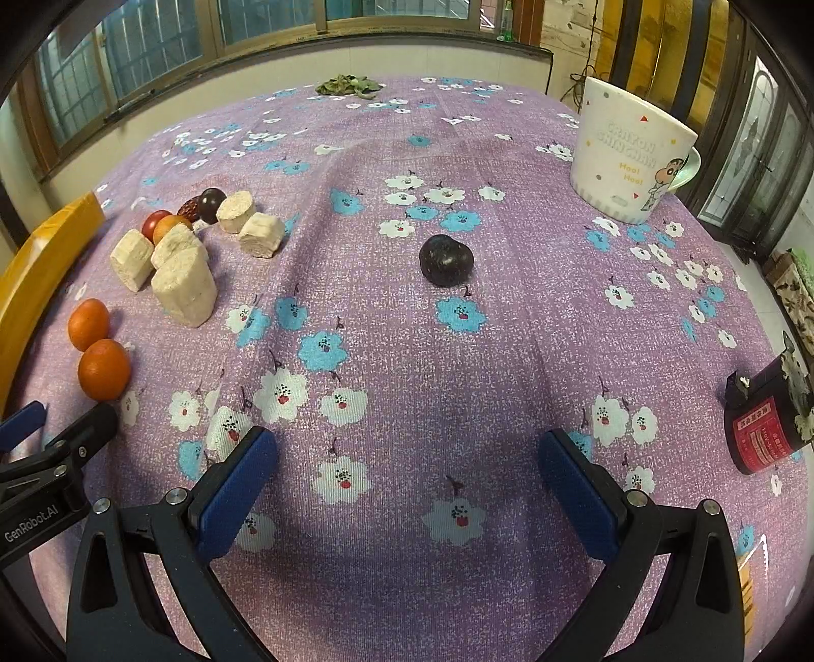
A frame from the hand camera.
On the image's horizontal axis, does the lone dark plum fall left or right of the white cartoon mug?
A. right
B. left
B
Does the lone dark plum measure less than 50 millimetres in width?
A. No
B. Yes
B
To head to the white cartoon mug, should the lone dark plum move down or up in the image?
A. up
B. down
A
